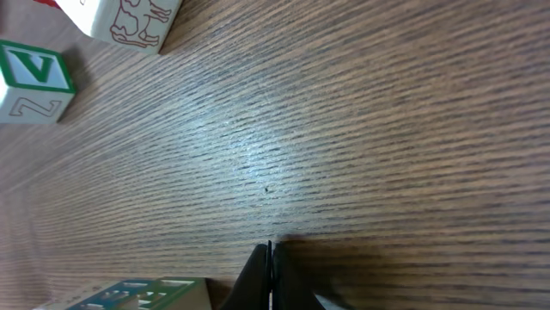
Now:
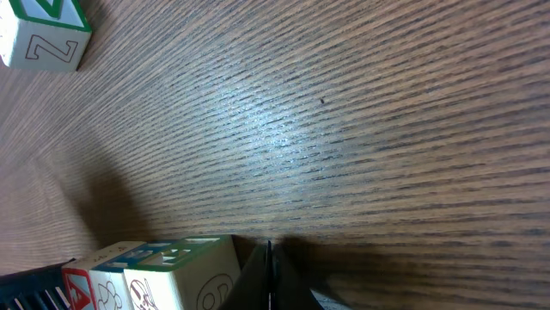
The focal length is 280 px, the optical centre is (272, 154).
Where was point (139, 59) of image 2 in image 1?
[117, 125]
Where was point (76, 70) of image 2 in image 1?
[57, 122]
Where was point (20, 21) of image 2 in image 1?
[9, 87]
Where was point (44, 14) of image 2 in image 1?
[32, 79]
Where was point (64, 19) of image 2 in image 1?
[51, 82]
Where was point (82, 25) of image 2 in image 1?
[66, 87]
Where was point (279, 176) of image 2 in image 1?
[232, 245]
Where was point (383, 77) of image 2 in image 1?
[311, 179]
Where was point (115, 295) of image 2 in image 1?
out of view
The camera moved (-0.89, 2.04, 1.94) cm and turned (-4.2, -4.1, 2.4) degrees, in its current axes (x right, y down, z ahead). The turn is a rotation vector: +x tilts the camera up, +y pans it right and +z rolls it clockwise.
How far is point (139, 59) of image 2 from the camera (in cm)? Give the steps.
Match in image 1: (117, 125)
Lens distortion: small
With the camera's turn undone = (117, 125) rotated by (4.2, 4.1, -2.4) degrees = (139, 111)
Parallax in y = 111 - 59 = 52 px
Pixels from centre = 111 - 154 = -43 px
Depth = (focal length · move down - pixels from centre · move ahead) / parallax = (280 · 2.04 - (-43) · 1.94) / 52 = (571.2 - (-83.42)) / 52 = 654.62 / 52 = 12.6 cm
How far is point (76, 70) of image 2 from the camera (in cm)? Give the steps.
Match in image 1: (57, 122)
Lens distortion: small
With the camera's turn undone = (57, 122) rotated by (4.2, 4.1, -2.4) degrees = (84, 111)
Parallax in y = 111 - 70 = 41 px
Pixels from centre = 111 - 154 = -43 px
Depth = (focal length · move down - pixels from centre · move ahead) / parallax = (280 · 2.04 - (-43) · 1.94) / 41 = (571.2 - (-83.42)) / 41 = 654.62 / 41 = 16.0 cm
